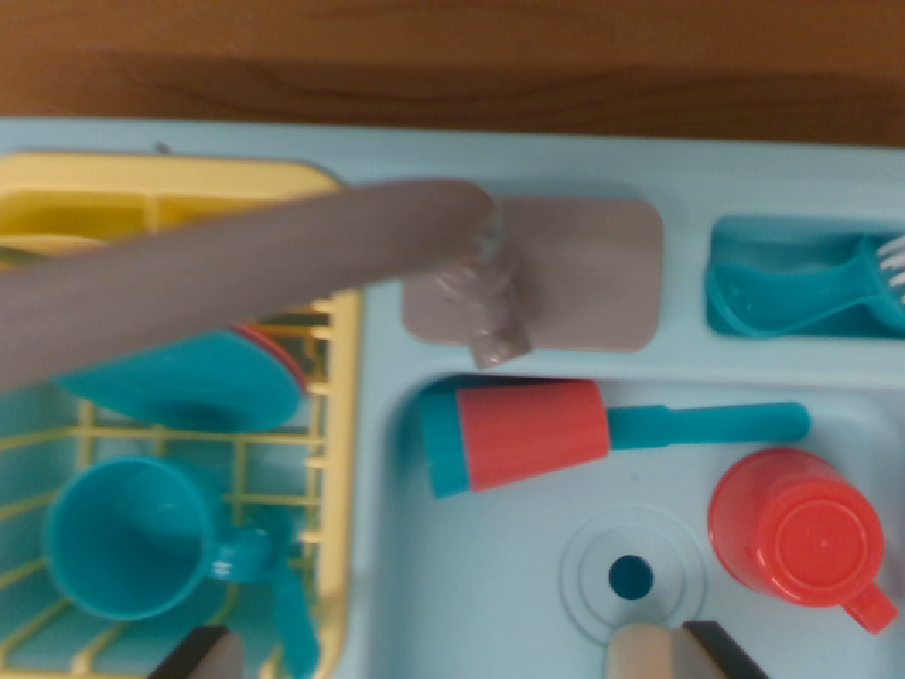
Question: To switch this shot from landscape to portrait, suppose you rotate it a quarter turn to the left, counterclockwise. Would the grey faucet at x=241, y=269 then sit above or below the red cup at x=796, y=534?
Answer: below

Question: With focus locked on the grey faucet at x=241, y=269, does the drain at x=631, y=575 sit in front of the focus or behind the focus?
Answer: behind the focus

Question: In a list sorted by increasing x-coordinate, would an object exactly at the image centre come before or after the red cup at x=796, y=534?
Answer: before

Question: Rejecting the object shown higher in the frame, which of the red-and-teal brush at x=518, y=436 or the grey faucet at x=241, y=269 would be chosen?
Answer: the red-and-teal brush

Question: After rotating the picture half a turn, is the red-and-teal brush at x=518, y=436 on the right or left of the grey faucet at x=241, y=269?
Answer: left

